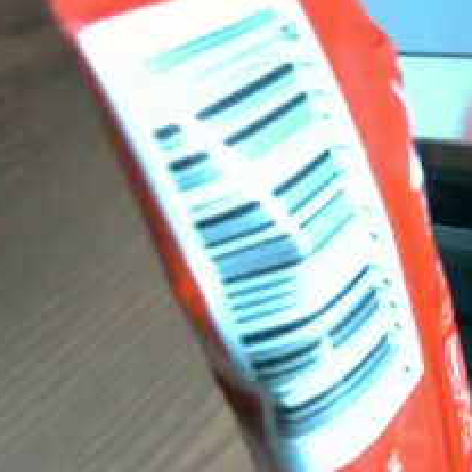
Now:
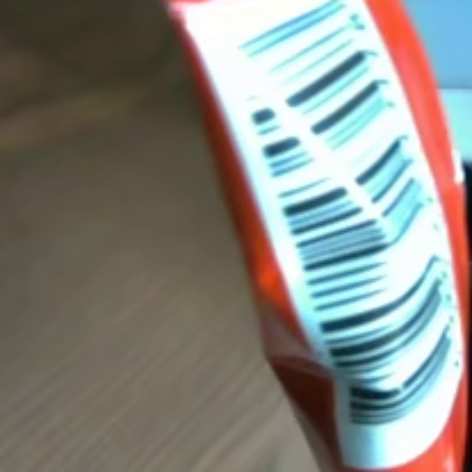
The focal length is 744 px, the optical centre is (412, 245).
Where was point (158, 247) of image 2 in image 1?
hidden
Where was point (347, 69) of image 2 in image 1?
moved
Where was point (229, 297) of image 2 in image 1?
hidden
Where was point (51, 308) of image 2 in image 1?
[65, 231]
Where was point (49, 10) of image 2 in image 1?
out of view
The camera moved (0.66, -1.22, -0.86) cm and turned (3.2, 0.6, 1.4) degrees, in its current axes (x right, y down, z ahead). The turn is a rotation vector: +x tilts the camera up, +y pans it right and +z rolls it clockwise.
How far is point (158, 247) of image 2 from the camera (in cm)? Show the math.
Match in image 1: hidden, so can't triangulate
Depth by eye ~ 37.0 cm
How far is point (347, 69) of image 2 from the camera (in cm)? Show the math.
Match in image 1: it moved, so can't triangulate
Depth by eye ~ 5.3 cm
